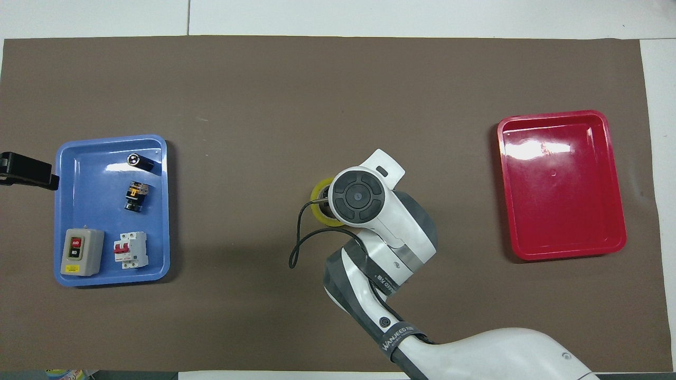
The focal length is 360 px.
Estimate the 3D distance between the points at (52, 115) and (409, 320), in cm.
98.5
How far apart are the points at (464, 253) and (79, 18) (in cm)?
111.8
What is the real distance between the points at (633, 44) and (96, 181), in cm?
133.9
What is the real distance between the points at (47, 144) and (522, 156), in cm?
113.8
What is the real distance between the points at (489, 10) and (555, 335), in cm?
79.6
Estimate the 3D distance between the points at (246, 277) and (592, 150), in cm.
86.4
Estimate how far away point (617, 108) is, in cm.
87.8
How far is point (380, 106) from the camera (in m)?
0.88
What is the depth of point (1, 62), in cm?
90.5
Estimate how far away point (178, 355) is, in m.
0.81
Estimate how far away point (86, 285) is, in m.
0.81
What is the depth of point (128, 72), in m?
0.89
